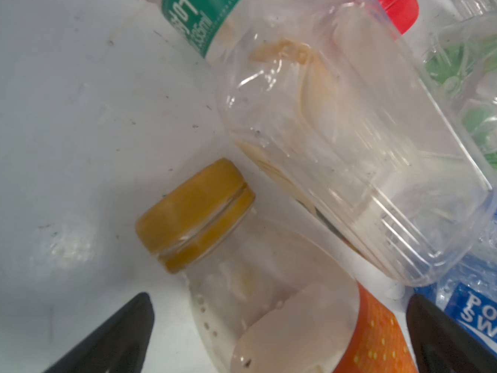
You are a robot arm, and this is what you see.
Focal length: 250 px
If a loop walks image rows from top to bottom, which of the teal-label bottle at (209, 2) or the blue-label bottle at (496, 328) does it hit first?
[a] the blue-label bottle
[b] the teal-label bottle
[b]
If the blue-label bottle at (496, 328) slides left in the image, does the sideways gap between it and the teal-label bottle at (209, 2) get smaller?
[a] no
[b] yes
[b]
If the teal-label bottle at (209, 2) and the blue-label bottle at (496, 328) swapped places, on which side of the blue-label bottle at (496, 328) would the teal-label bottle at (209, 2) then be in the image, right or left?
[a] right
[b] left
[a]
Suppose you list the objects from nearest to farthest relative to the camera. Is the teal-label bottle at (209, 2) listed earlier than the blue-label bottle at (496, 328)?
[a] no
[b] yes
[b]
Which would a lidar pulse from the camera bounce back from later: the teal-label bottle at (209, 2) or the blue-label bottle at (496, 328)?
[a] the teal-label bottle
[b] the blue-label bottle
[b]
